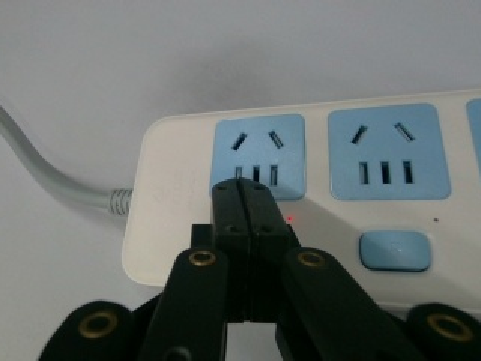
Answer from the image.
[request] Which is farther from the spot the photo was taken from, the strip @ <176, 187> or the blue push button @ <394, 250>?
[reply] The strip
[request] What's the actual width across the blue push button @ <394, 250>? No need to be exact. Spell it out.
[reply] One centimetre
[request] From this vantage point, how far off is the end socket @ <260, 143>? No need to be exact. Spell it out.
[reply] Twelve centimetres
